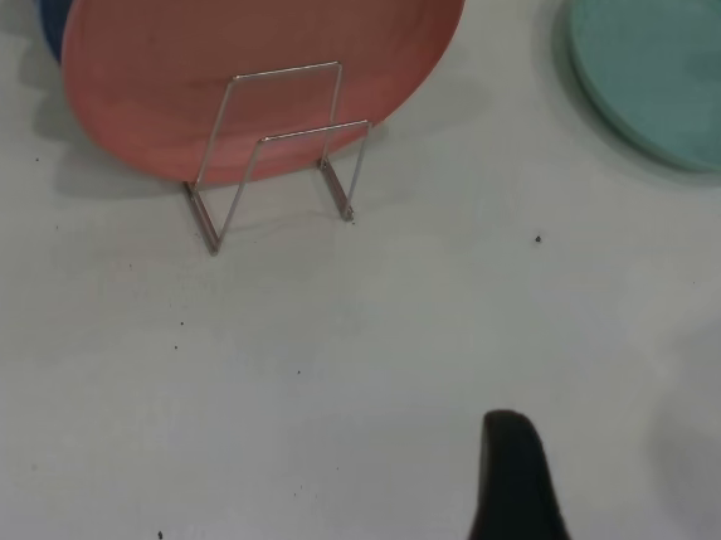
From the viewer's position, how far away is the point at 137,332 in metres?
0.41

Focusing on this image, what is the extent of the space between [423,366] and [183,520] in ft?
0.50

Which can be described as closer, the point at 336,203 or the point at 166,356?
the point at 166,356

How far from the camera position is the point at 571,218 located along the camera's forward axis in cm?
51.0

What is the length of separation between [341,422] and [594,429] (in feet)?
0.50

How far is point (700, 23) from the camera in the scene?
606mm

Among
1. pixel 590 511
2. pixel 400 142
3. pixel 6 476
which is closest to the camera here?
pixel 6 476

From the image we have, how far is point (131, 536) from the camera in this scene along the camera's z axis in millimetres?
369

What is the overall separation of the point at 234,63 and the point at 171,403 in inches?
6.91

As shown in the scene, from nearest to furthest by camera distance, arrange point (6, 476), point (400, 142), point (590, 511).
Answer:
1. point (6, 476)
2. point (590, 511)
3. point (400, 142)

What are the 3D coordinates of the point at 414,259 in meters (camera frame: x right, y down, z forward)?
(0.033, -0.006, 0.467)

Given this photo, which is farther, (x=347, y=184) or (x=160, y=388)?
(x=347, y=184)

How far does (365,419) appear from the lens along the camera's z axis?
42.0cm

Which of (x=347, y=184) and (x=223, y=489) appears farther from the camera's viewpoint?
(x=347, y=184)

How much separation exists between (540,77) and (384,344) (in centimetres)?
23.9

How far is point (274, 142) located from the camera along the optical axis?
441 millimetres

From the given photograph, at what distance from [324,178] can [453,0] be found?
5.12 inches

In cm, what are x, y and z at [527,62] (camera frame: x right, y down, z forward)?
(11.9, -14.8, 55.3)

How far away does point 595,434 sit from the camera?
1.483 ft

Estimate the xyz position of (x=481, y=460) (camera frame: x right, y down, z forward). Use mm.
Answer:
(17, 26, 106)

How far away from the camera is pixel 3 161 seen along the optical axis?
42.5 cm

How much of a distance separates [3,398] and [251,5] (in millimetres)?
221

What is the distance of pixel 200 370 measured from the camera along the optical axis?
16.04 inches
